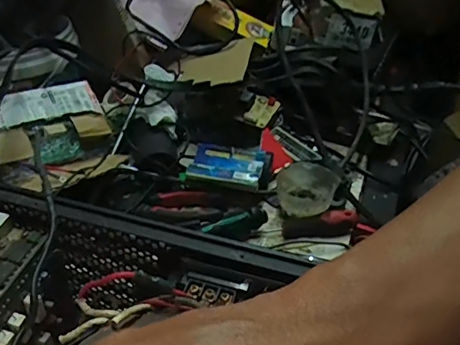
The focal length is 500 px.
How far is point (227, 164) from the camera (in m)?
0.548
